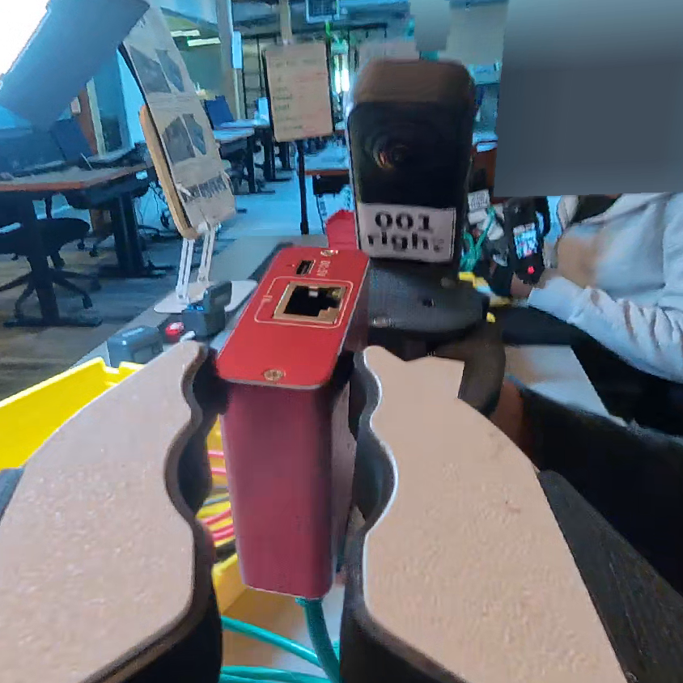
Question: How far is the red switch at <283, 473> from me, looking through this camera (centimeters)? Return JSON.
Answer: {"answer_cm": 13.3}

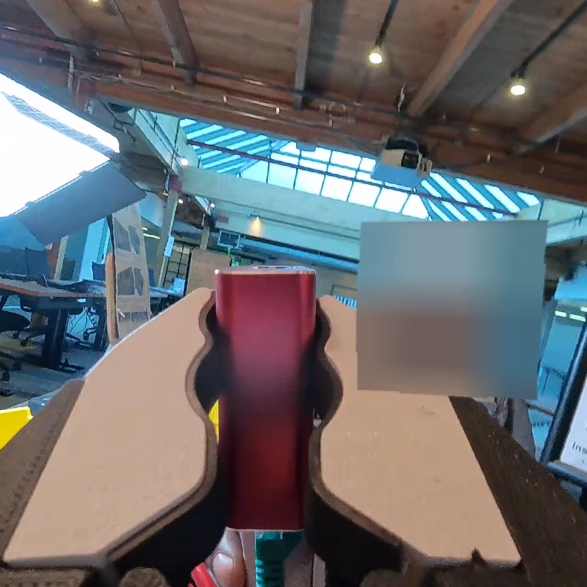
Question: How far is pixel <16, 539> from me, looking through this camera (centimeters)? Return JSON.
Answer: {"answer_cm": 6.0}

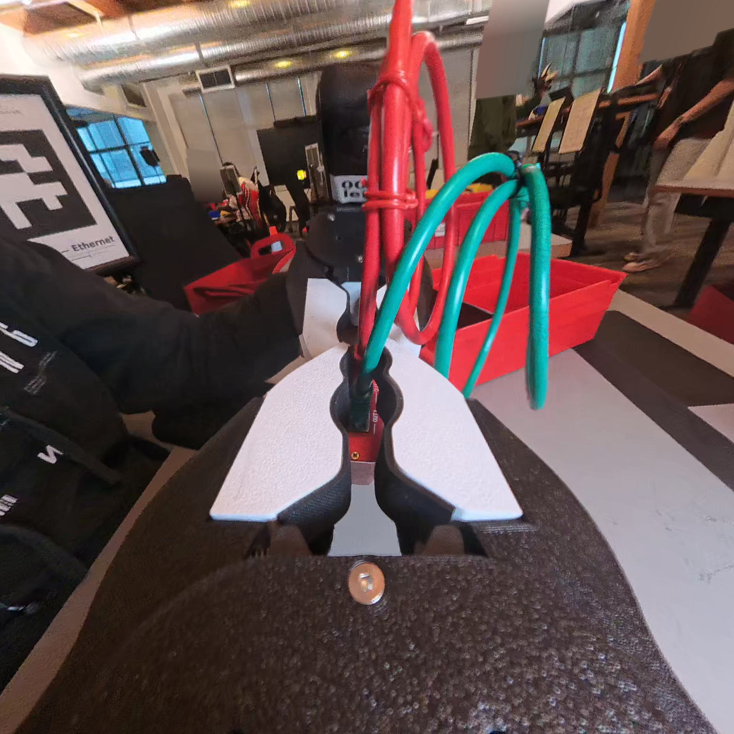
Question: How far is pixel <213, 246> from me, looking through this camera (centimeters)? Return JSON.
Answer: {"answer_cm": 114.2}

